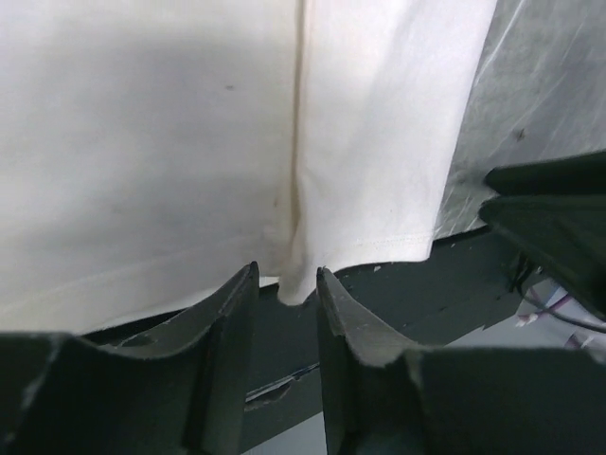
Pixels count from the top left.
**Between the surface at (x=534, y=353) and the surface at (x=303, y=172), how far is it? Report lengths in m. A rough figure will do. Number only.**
0.14

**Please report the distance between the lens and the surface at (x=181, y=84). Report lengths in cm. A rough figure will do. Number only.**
13

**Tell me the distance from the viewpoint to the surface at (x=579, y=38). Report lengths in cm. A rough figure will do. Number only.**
25

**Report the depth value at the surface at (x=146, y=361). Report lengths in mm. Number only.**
43

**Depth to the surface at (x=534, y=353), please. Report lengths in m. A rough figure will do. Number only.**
0.03

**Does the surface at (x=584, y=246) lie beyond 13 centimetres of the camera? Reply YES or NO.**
YES.

